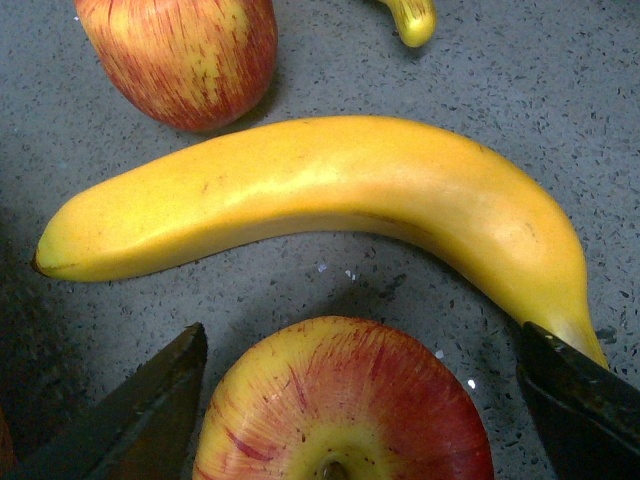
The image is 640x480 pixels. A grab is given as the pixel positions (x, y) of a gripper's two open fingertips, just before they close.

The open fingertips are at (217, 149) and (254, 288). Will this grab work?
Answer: Yes

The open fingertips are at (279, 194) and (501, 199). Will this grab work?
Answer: No

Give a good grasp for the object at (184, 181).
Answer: [[283, 305], [317, 110]]

